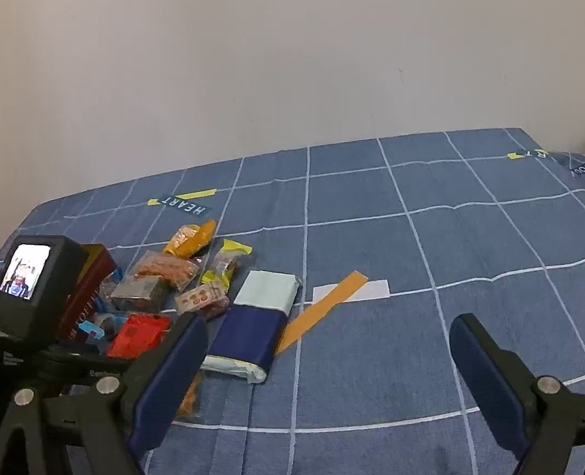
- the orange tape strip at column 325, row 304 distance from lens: 31.3 cm
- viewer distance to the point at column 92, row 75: 53.4 cm
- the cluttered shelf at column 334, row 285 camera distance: Not in view
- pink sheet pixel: Not in the image
